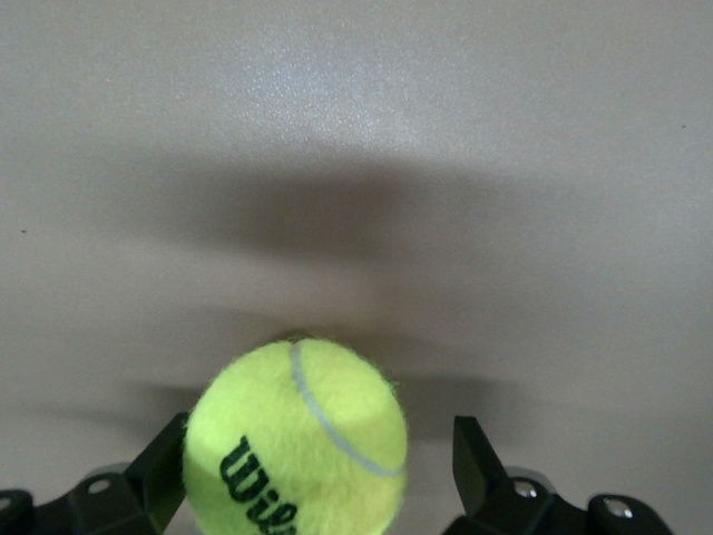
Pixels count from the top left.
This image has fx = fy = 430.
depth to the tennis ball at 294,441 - 11.5 cm
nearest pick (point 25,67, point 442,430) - point 25,67
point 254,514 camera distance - 11.4 cm
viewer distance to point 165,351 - 15.7 cm
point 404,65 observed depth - 13.6 cm
